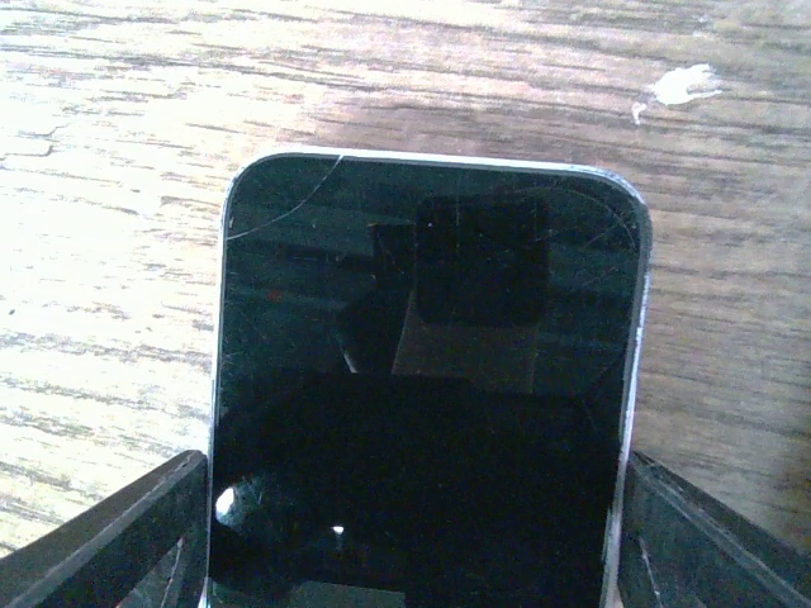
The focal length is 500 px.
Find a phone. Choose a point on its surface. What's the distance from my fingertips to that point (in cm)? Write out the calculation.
Where the fingertips would meet: at (411, 482), depth ≈ 9.5 cm
Phone: at (432, 313), depth ≈ 8.6 cm
Ahead = object depth − fingertip depth = 8.6 − 9.5 = -0.9 cm
Right of the fingertips ≈ 0.4 cm
Down from the fingertips ≈ -3.3 cm
Distance = √(ahead² + right² + down²) = √((-0.9)² + 0.4² + (-3.3)²) = 3.4 cm
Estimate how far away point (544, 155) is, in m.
0.10
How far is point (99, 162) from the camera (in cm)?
11.7
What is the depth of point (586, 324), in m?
0.08
